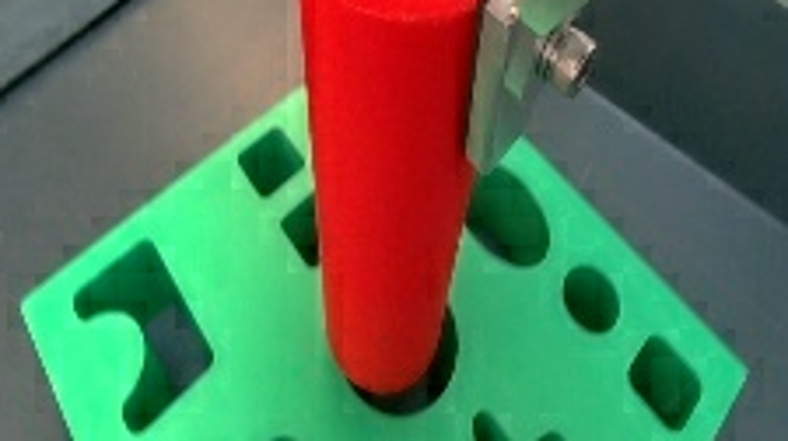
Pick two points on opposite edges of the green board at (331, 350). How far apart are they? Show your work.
Physical span ~ 30.1 cm
Edges: (40, 350), (726, 350)
Span in the image = 726 - 40 = 686 px
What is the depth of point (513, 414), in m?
0.227
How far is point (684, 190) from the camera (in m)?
0.348
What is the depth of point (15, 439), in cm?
25.9
